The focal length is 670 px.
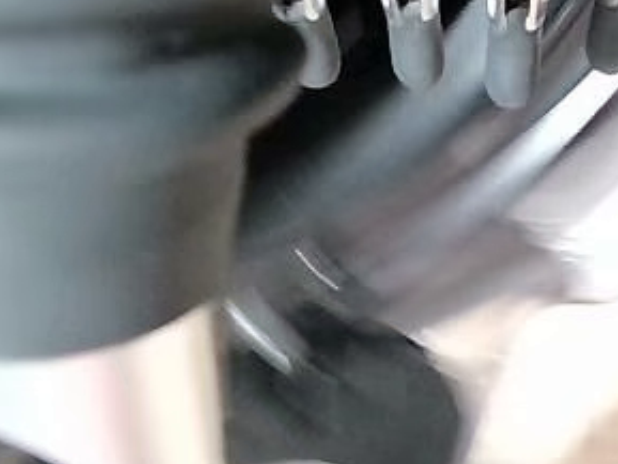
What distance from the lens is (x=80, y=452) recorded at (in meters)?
0.079

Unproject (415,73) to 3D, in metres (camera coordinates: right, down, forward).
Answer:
(0.028, -0.042, 0.177)

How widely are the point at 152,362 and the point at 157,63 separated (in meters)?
0.032

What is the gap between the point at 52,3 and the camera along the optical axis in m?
0.051

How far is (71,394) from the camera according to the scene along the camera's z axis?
74 mm

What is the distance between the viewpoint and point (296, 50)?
2.53 inches

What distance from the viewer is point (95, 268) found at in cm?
6.6

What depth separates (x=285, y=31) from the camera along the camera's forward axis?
6.2 cm

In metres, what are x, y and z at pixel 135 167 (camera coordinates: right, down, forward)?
(-0.014, -0.005, 0.060)

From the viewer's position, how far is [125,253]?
66 millimetres

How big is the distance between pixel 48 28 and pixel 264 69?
0.054ft

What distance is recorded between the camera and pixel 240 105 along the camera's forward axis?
60 millimetres

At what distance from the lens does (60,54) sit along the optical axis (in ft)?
0.178

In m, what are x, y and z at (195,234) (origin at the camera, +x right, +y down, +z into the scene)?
(-0.011, 0.000, 0.068)
